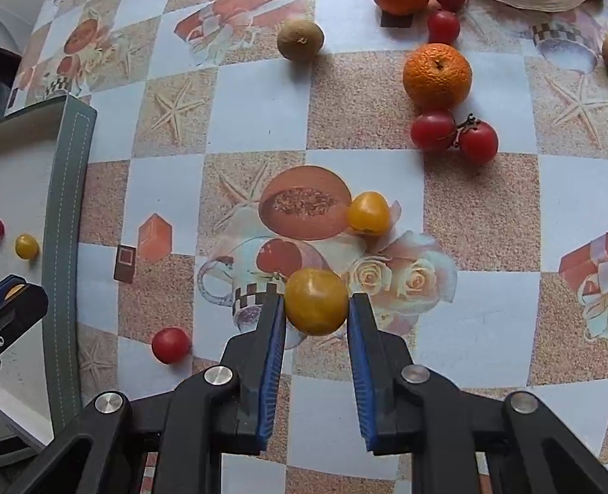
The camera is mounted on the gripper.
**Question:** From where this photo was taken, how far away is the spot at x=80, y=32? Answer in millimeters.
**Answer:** Around 271 millimeters.

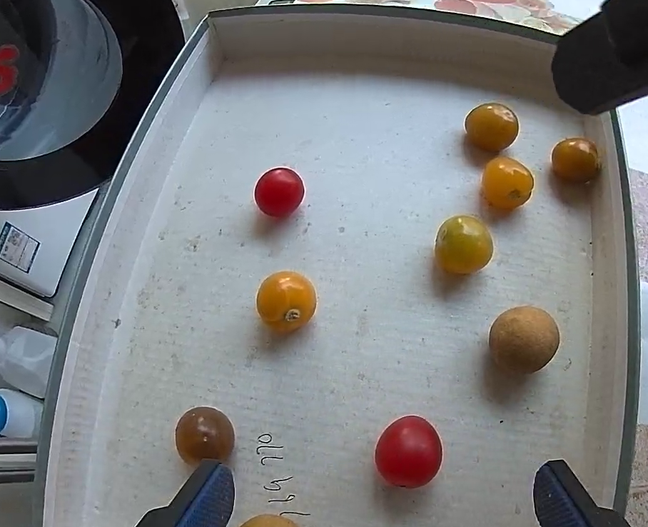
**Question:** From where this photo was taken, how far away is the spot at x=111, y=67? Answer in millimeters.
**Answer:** Around 509 millimeters.

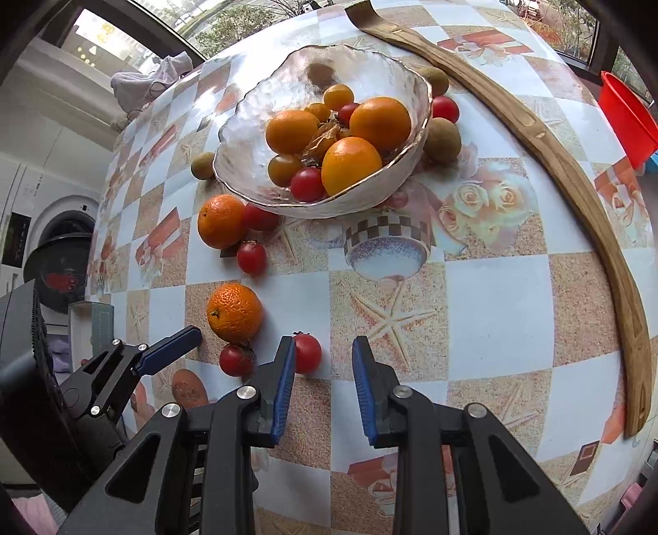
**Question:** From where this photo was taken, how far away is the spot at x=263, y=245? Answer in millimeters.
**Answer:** Around 168 millimeters.

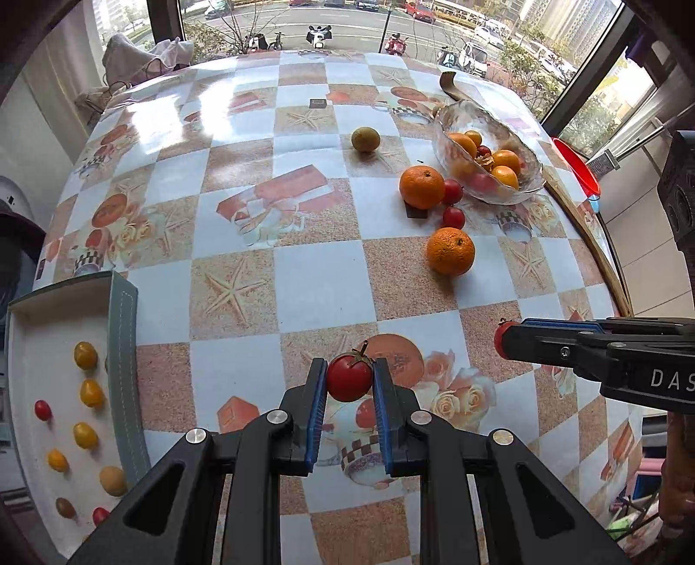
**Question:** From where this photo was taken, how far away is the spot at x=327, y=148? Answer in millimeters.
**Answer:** Around 227 millimeters.

